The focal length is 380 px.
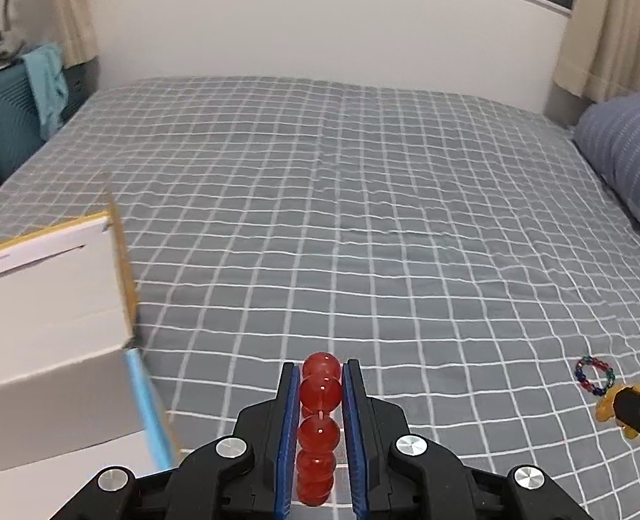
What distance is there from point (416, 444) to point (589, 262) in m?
0.69

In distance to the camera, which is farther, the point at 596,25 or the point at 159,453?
the point at 596,25

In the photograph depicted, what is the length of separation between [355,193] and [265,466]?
0.62 metres

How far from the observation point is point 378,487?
65 mm

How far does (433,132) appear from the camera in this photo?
872 mm

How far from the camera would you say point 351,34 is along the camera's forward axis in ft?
3.11

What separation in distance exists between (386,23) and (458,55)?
0.23 m

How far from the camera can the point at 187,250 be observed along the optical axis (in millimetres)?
519

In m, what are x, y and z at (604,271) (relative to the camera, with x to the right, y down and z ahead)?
(0.516, 0.012, 0.557)

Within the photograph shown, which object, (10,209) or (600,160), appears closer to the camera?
(10,209)

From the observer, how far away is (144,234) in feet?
1.78

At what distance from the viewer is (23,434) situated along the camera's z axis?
0.22 metres

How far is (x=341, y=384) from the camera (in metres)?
0.12

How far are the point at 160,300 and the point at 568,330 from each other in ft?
1.76

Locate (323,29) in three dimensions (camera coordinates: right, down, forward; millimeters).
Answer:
(9, -650, 939)

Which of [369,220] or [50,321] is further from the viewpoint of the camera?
[369,220]

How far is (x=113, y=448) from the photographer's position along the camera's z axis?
0.912 feet

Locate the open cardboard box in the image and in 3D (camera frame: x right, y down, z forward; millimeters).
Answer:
(10, 373), at (-220, 76, 196)

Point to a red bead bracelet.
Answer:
[320, 430]
